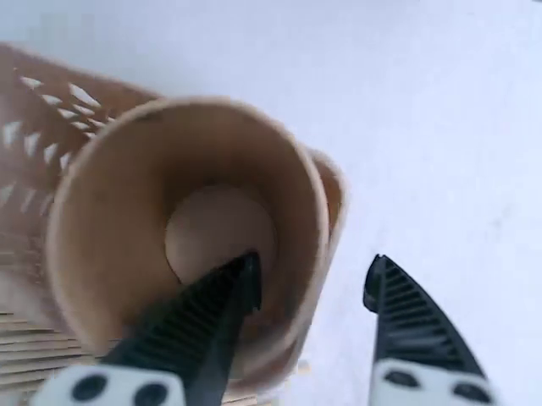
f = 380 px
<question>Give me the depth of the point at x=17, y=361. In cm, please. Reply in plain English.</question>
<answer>It's roughly 25.5 centimetres from the lens.</answer>
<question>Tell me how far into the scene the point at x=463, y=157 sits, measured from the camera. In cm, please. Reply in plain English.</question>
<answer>29.0 centimetres.</answer>
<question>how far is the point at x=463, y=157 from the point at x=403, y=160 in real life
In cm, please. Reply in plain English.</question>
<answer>Roughly 4.6 centimetres.</answer>
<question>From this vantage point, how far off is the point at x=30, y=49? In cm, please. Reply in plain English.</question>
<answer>Roughly 28.2 centimetres from the viewpoint.</answer>
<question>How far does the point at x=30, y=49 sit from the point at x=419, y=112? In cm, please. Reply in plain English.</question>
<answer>That's roughly 29.5 centimetres.</answer>
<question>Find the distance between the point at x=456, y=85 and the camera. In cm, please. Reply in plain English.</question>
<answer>29.6 centimetres.</answer>
